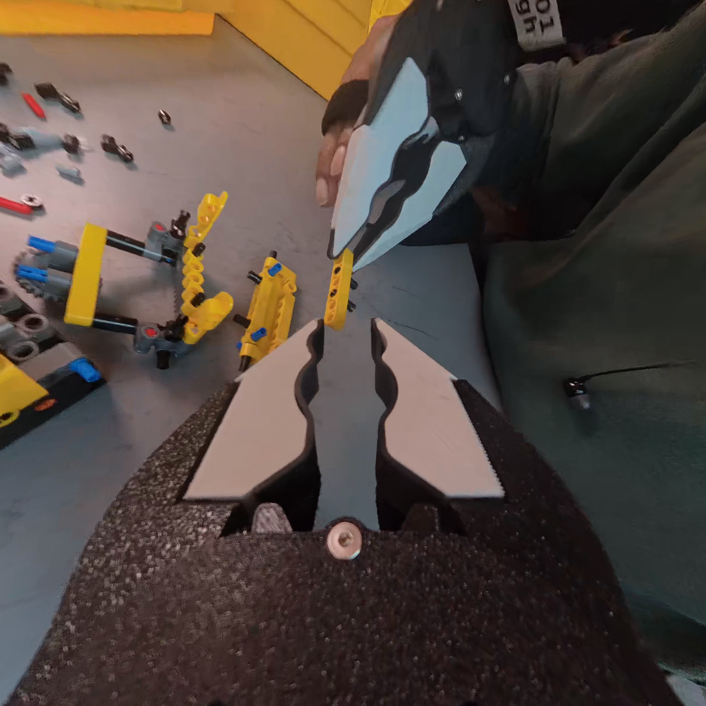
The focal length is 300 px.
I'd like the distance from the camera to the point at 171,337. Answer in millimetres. 135 millimetres.
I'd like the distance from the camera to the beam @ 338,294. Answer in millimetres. 154 millimetres.
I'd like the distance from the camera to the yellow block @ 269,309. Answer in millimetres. 182 millimetres.
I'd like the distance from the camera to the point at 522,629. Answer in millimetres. 42 millimetres.
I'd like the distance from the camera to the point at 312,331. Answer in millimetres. 121 millimetres.
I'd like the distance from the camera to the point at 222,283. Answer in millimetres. 186 millimetres.
